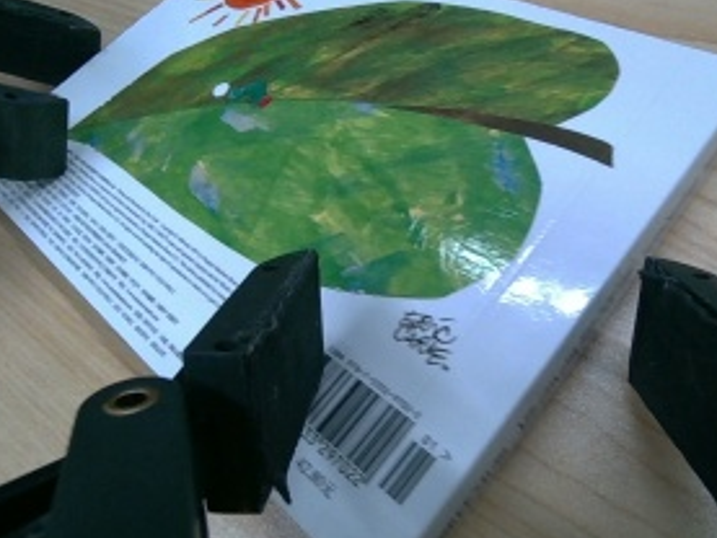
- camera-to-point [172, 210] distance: 5.5 inches
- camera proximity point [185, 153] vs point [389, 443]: point [389, 443]
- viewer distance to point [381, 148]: 4.9 inches
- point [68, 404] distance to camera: 5.5 inches
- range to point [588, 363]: 4.1 inches
